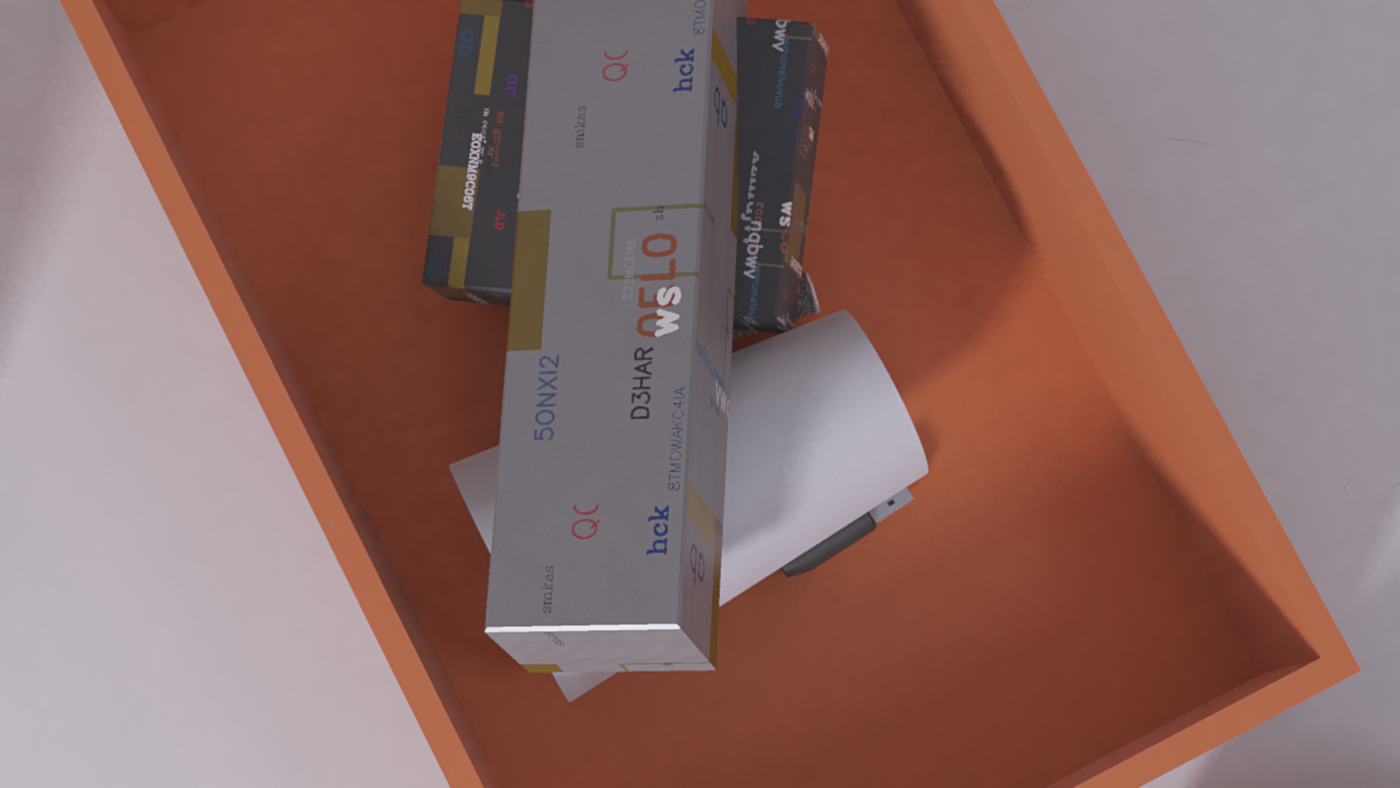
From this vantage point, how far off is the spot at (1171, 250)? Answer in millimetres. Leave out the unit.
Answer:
744
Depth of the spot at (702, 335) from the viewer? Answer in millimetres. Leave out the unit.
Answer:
650
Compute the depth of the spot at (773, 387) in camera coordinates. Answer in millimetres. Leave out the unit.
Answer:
679
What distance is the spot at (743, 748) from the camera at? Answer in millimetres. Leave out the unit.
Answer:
721
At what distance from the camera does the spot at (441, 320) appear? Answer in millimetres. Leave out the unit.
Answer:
739
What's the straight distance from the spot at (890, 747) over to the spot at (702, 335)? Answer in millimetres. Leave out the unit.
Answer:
135
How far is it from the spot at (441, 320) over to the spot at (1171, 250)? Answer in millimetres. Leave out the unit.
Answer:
194
